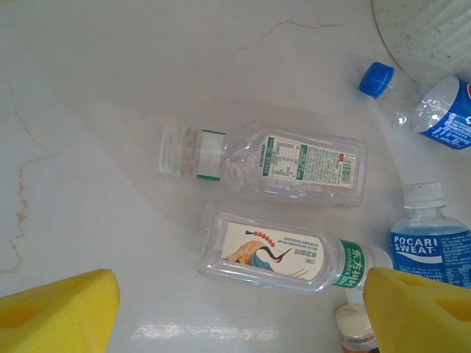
Input: From the camera's view, which side of the white label near column 290, row 254 should you push, left or right, to slide it toward the Pocari Sweat bottle near column 430, row 243?
Output: left
Input: Switching this landscape shot to portrait by rotating it 90 degrees to the right, is the white label near column 290, row 254 above or below the Pocari Sweat bottle near column 430, row 243?
Output: above
